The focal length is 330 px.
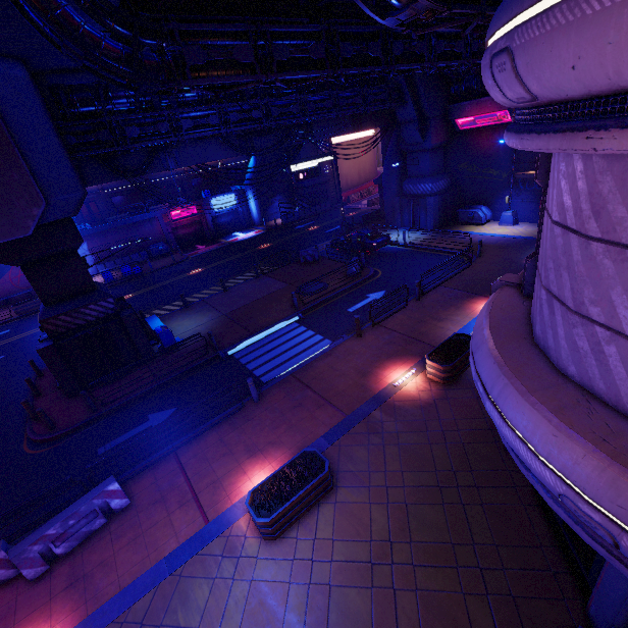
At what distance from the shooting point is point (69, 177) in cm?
1306

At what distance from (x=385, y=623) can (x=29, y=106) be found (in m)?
18.5

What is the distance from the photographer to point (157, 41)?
7.52 meters

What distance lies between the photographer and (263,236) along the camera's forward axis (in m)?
37.7

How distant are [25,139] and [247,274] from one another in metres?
16.0

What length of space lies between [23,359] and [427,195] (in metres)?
30.6

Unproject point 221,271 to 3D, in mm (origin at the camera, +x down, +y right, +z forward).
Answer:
(-3720, -8070, 28538)

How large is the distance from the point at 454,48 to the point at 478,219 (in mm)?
14940

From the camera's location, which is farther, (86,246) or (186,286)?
(86,246)

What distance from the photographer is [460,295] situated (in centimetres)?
1681

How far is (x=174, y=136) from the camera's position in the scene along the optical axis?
1538cm

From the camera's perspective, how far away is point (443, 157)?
2752 centimetres

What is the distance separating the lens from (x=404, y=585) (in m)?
6.73

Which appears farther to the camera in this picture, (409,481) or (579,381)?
(409,481)

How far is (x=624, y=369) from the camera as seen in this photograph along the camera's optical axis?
12.5 ft

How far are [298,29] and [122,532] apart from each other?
48.2 ft

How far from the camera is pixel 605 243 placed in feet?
12.0

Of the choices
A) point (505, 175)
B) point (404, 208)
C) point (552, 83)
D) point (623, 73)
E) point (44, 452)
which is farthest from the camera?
point (404, 208)

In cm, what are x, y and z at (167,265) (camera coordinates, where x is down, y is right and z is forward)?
(-493, -1484, 3309)

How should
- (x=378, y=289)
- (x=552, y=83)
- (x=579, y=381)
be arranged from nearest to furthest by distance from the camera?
(x=552, y=83)
(x=579, y=381)
(x=378, y=289)

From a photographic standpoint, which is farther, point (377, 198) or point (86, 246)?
point (377, 198)

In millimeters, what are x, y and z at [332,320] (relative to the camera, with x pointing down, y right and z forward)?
(341, 1003, 17314)

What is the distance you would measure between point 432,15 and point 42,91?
15341mm
